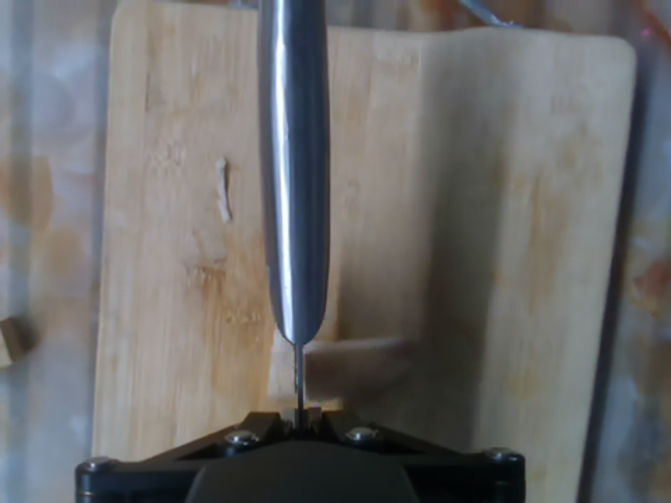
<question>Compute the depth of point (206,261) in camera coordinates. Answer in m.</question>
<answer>Point (206,261) sits about 0.291 meters away.</answer>
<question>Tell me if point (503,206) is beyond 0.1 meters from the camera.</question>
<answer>Yes.</answer>
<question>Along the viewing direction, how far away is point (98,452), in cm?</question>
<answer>30.4 centimeters from the camera.</answer>
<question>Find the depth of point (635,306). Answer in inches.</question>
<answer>Roughly 12.6 inches from the viewpoint.</answer>
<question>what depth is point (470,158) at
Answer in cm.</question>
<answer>Roughly 28.8 centimeters from the viewpoint.</answer>
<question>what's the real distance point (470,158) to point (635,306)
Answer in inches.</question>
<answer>Somewhere around 4.6 inches.</answer>
